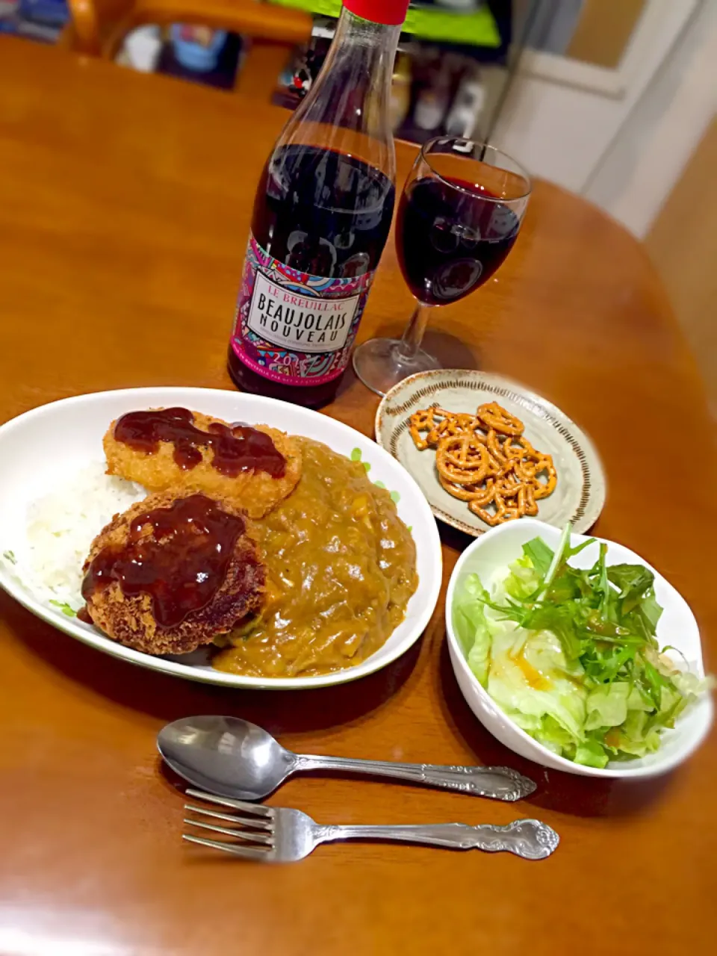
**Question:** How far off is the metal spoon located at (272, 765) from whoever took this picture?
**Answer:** about 47.5 centimetres

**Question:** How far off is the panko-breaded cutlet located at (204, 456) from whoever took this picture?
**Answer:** about 53.3 centimetres

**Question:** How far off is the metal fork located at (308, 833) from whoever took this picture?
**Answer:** about 46.2 centimetres

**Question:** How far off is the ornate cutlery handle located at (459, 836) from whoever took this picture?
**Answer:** about 47.4 centimetres

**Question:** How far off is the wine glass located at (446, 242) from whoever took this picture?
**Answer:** about 61.3 centimetres

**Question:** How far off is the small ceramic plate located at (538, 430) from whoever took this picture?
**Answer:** about 68.0 centimetres

